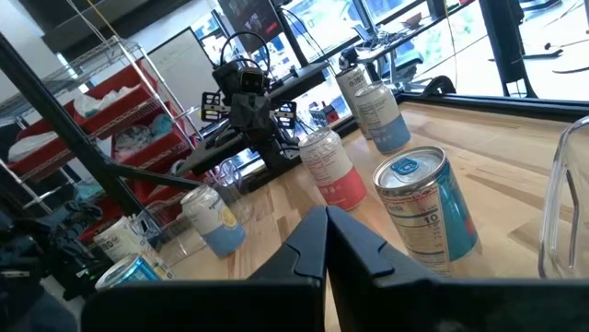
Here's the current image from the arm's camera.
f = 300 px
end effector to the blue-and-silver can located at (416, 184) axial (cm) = 7.9
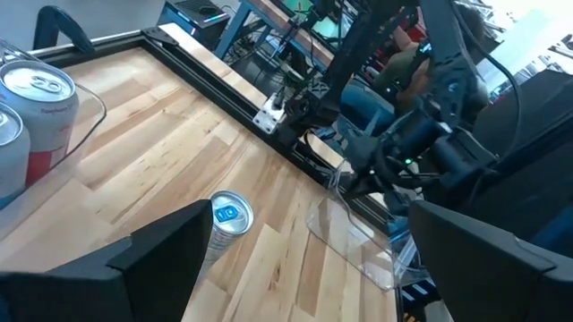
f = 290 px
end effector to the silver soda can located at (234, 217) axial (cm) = 16.2
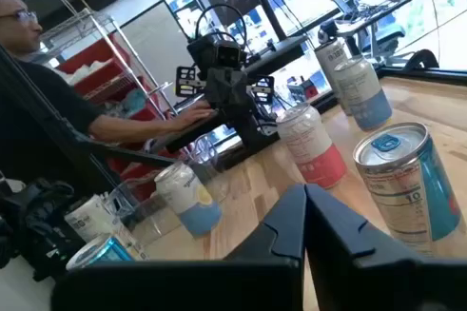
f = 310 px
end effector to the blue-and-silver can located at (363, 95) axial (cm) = 42.1
